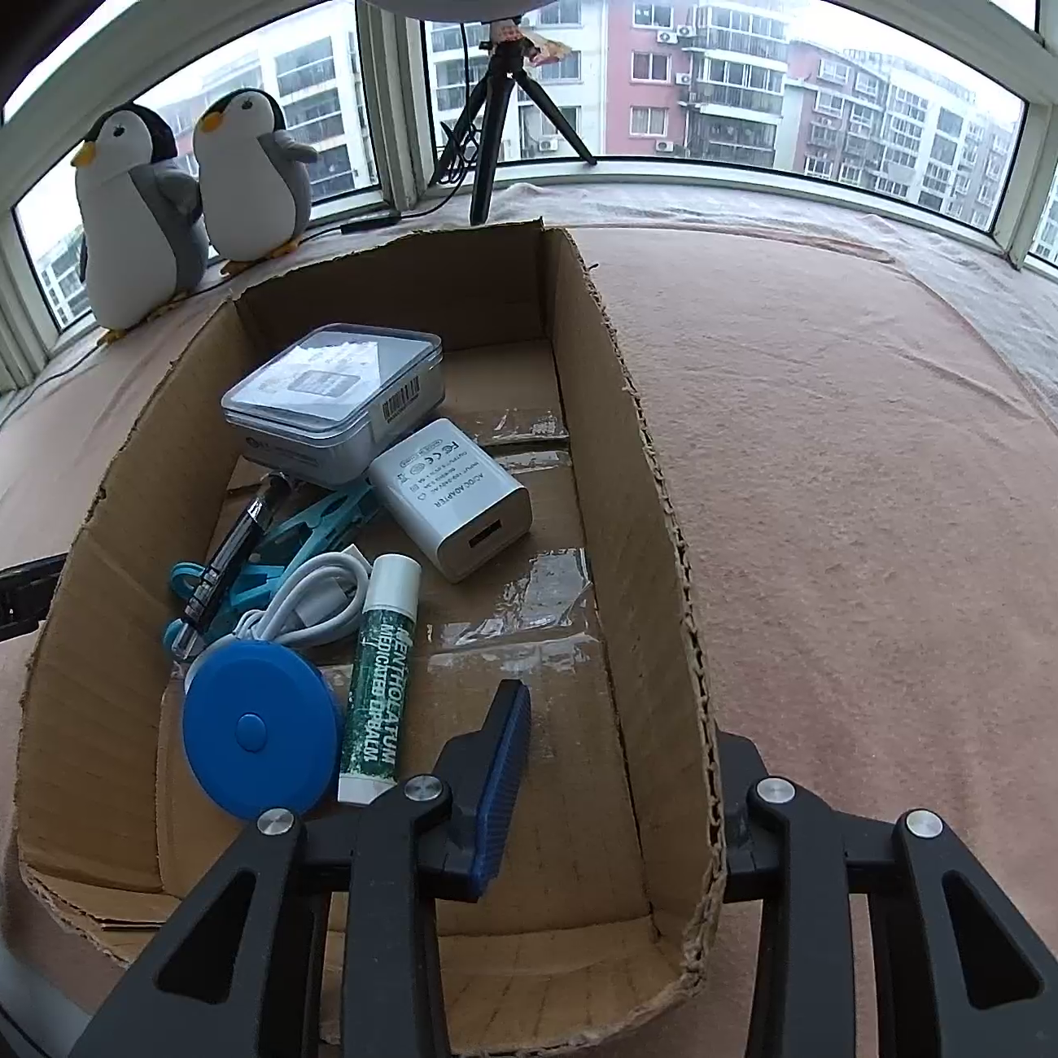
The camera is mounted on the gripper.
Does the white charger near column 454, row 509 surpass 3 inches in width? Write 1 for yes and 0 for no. 0
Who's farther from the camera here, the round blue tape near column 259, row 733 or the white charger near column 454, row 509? The white charger
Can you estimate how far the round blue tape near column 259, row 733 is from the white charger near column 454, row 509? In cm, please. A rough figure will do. 9 centimetres
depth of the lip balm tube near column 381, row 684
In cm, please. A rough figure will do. 12 centimetres
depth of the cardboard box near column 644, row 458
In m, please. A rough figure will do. 0.10 metres
